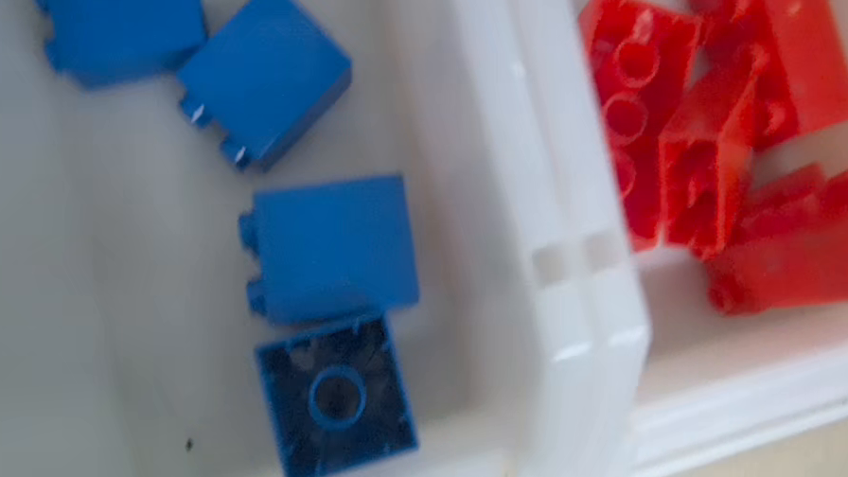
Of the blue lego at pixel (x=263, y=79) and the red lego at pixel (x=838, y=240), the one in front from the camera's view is the red lego.
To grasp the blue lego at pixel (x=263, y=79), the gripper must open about four centimetres.
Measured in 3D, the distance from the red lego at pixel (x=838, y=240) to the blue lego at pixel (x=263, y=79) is fifteen centimetres.
